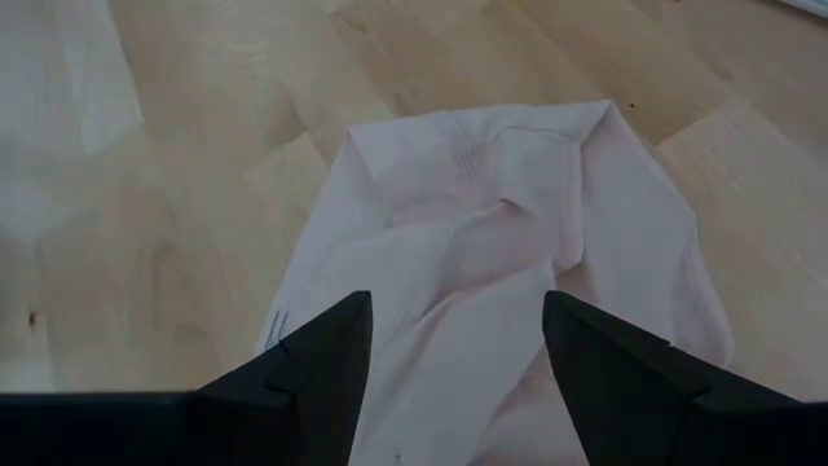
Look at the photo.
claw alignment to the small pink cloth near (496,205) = Right 2.4 centimetres, up 0.3 centimetres
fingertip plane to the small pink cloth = 8.3 centimetres
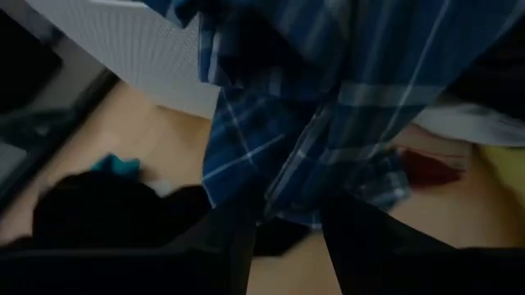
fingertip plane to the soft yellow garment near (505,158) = 9.6 centimetres
